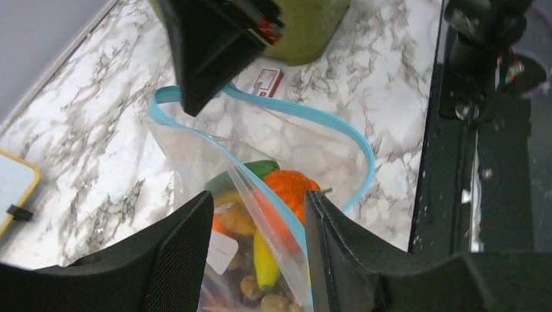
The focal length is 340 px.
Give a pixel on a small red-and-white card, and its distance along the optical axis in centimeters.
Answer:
(267,81), 53.7 centimeters

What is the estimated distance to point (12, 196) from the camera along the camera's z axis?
467 mm

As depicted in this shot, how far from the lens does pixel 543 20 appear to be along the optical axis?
1.738 feet

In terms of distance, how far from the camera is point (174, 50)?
22.5 centimetres

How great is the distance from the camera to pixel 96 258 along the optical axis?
0.075 meters

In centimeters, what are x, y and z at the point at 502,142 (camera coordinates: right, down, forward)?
(29.1, -1.7, 42.8)

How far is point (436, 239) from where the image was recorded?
0.381 metres

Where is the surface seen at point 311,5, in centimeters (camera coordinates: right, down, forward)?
(4.9, -20.8, 45.9)

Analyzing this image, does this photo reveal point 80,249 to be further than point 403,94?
No

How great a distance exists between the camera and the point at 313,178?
0.448m

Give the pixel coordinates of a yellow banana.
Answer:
[264,264]

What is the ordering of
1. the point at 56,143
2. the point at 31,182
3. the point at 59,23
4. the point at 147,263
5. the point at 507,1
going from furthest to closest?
the point at 59,23 > the point at 56,143 > the point at 31,182 > the point at 507,1 > the point at 147,263

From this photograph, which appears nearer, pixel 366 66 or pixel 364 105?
pixel 364 105

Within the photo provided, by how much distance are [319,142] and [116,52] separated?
1.545ft

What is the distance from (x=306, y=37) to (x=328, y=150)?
0.584ft

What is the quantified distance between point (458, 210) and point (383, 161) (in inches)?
4.21

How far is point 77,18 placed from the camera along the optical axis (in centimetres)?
73.3

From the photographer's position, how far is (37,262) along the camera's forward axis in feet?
1.462

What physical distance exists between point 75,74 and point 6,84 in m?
0.119
